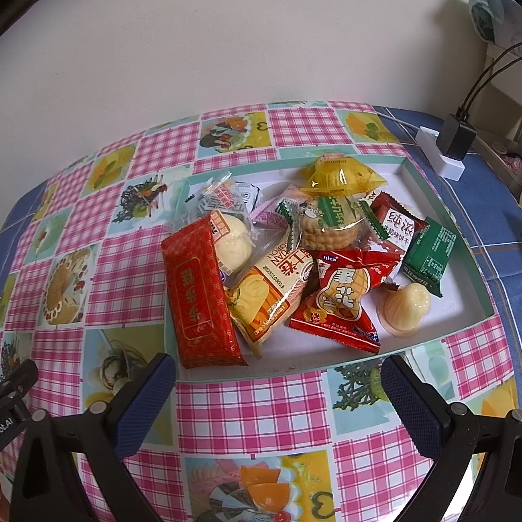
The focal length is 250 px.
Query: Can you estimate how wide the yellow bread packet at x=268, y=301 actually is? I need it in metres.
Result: Something like 0.045 metres.
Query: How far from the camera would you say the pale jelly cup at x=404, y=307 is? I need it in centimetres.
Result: The depth is 17.6 centimetres.
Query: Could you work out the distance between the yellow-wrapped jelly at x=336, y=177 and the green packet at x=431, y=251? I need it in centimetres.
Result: approx 11.3 centimetres
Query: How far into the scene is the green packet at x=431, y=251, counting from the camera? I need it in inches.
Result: Maybe 7.9 inches.
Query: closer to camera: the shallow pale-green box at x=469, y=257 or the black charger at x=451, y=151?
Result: The shallow pale-green box is in front.
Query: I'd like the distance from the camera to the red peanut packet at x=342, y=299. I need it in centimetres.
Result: It's roughly 16.2 centimetres from the lens.
